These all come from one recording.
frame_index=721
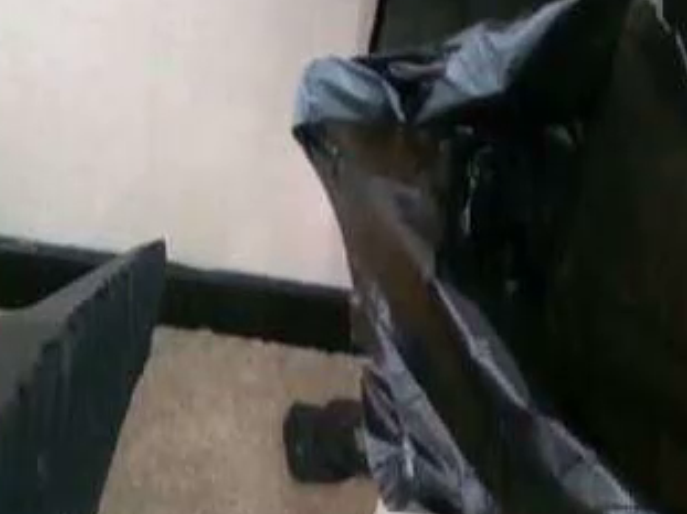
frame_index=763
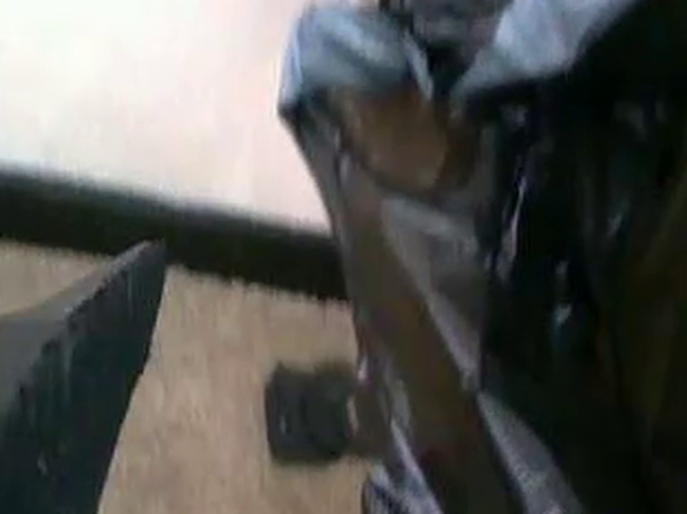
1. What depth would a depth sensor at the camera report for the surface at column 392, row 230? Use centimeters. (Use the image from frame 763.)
21.3 cm
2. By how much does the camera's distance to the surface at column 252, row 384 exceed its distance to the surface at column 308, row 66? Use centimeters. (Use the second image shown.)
25.1 cm
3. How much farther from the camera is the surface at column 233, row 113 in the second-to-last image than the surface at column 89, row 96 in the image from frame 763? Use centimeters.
7.9 cm
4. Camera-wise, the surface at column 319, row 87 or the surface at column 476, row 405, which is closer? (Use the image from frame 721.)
the surface at column 476, row 405
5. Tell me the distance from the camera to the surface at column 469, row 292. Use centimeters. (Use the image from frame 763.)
20.4 cm
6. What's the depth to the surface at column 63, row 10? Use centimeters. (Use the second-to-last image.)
49.2 cm
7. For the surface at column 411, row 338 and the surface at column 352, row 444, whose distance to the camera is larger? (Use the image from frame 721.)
the surface at column 352, row 444
